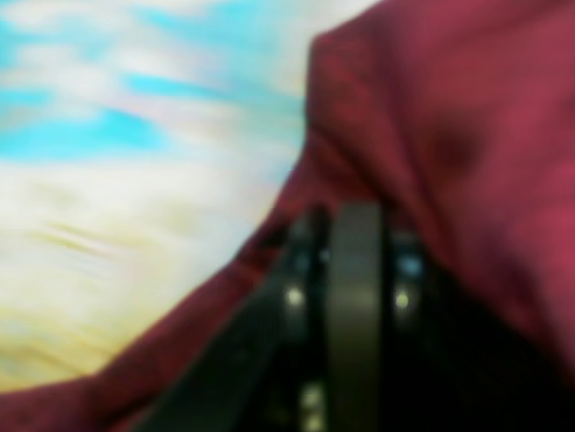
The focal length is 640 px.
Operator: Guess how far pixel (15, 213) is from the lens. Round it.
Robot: 6 in
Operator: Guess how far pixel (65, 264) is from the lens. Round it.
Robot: 6 in
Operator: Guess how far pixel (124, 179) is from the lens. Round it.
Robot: 6 in
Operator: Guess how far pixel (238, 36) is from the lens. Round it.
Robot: 6 in
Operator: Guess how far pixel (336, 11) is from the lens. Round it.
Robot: 5 in
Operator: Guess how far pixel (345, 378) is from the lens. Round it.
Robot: 4 in
